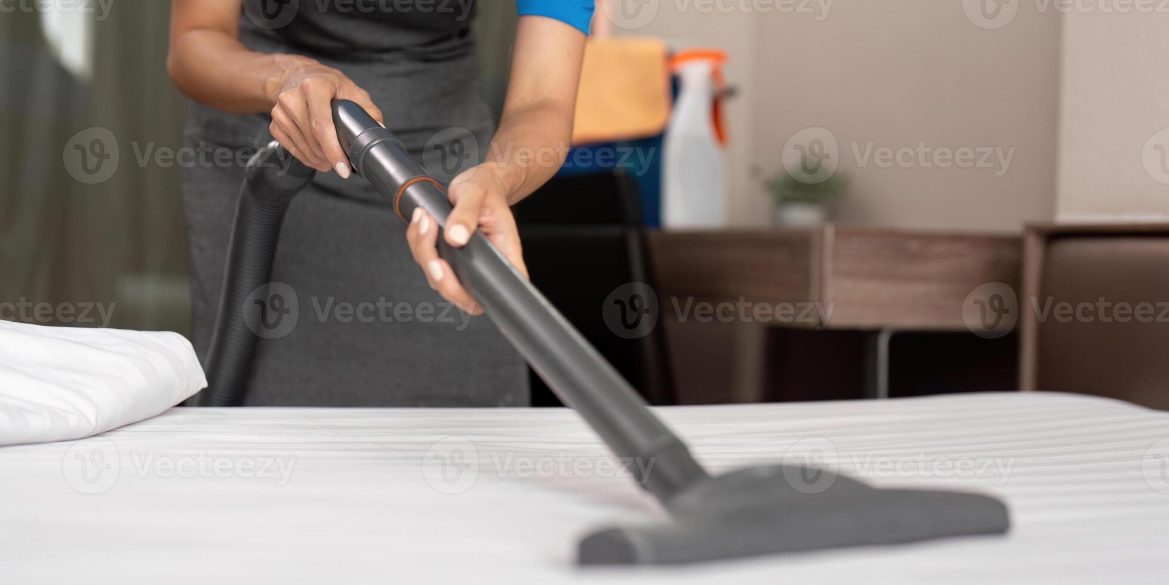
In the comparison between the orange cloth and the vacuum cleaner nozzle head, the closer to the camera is the vacuum cleaner nozzle head.
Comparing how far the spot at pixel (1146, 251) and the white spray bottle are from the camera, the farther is the white spray bottle.
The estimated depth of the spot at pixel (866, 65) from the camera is 2.29 meters.
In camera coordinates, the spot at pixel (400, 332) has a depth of 1.48 meters.
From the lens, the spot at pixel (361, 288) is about 1.47 meters away.
